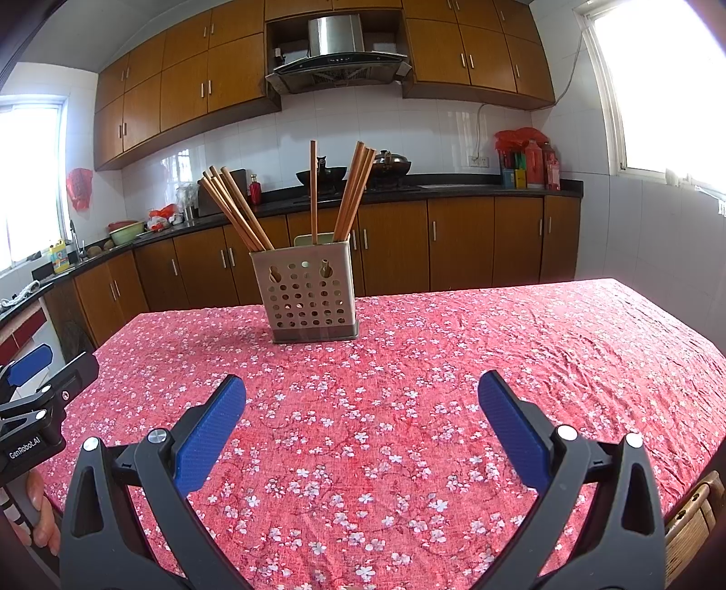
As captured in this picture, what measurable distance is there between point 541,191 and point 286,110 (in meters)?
1.80

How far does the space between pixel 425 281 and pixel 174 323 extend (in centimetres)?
133.6

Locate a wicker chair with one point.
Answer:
(694, 522)

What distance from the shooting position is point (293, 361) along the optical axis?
0.35 meters

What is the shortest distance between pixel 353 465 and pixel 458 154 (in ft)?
6.98

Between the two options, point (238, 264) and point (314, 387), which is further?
point (238, 264)

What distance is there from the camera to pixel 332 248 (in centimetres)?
34.1

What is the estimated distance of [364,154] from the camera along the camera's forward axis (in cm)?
27.9

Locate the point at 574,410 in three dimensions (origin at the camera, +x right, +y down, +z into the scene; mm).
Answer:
(220, 119, 211)

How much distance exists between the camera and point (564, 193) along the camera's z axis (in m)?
1.39

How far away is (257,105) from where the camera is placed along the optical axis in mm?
1404

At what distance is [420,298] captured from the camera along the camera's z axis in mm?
502

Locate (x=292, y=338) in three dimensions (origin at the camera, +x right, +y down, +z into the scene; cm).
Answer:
(-10.2, 6.4, 39.8)

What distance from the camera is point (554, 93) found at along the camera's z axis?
50.61 inches

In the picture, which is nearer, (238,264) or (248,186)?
(238,264)

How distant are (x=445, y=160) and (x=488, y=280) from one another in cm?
93.6

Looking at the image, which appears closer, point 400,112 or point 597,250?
point 597,250

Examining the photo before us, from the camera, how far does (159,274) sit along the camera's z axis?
1468mm
